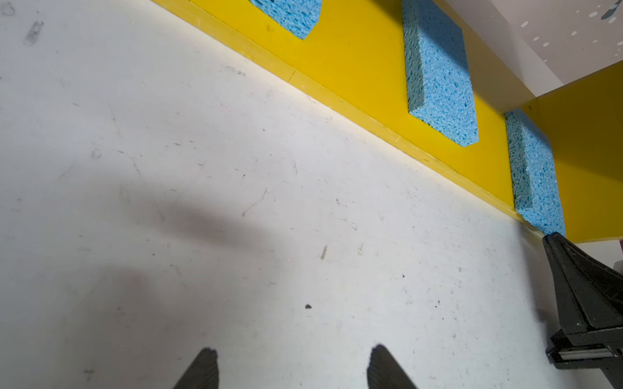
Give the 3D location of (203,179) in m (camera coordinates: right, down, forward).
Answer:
(-0.051, -0.007, 0.135)

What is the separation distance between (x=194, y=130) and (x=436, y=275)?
192mm

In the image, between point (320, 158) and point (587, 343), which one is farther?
point (587, 343)

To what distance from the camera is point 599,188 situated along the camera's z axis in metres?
0.36

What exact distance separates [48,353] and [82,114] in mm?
82

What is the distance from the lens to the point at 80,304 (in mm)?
98

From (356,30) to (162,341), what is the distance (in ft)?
0.71

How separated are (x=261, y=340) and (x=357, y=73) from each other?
0.548 ft

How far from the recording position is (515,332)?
0.27m

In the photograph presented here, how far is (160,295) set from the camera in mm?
114

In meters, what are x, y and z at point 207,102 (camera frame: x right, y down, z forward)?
(-0.053, -0.044, 0.145)

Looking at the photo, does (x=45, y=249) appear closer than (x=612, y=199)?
Yes

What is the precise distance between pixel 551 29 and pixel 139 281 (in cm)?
75.0

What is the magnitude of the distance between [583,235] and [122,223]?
461mm

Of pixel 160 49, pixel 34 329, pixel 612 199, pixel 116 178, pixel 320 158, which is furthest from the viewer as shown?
pixel 612 199

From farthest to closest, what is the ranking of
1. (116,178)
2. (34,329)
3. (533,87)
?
1. (533,87)
2. (116,178)
3. (34,329)

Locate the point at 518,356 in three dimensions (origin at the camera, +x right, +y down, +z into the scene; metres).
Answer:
(0.175, 0.130, 0.266)

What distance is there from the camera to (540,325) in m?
0.31

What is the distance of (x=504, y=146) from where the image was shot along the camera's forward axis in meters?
0.33

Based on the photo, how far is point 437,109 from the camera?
228 mm

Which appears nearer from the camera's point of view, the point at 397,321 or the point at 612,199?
the point at 397,321

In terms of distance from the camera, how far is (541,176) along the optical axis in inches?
13.00

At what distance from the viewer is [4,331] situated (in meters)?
0.09
